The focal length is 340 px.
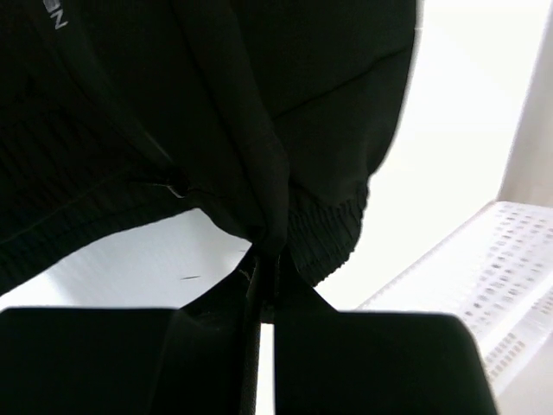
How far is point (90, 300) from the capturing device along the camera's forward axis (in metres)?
0.168

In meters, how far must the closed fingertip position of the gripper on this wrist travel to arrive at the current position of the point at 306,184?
0.046

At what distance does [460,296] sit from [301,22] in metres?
0.265

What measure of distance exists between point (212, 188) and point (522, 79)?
12.86 inches

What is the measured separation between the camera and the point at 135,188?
0.150m

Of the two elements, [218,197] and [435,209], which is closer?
[218,197]

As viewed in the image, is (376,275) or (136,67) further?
(376,275)

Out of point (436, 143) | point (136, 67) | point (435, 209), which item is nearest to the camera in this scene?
point (136, 67)

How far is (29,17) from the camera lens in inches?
4.34

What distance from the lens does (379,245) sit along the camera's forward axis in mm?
304

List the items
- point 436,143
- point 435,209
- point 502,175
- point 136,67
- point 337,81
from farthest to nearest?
point 502,175, point 435,209, point 436,143, point 337,81, point 136,67

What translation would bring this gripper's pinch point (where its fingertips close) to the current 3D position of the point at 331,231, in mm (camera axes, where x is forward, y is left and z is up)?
(47, -33, 4)

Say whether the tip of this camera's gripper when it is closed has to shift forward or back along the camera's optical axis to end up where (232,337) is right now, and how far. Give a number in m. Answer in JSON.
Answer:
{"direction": "back", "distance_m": 0.096}

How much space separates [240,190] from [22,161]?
0.272 ft

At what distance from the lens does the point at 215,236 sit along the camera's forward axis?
0.634ft

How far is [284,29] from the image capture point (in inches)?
6.23

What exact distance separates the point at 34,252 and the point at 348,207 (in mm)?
156

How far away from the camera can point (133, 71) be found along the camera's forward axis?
0.131 metres

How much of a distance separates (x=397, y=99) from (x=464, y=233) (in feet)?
0.733

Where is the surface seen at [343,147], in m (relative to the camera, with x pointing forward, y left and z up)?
(0.188, -0.033, 0.032)

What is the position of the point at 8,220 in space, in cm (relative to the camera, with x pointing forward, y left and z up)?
(12.3, 10.2, -0.6)

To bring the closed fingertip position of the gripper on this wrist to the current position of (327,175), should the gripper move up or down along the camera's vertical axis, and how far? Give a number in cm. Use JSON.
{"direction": "up", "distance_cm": 3.5}

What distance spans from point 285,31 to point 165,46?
0.057 m

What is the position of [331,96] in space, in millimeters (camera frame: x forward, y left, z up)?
(180, -25, 58)

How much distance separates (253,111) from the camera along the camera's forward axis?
14.9cm

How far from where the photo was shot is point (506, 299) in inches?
11.04
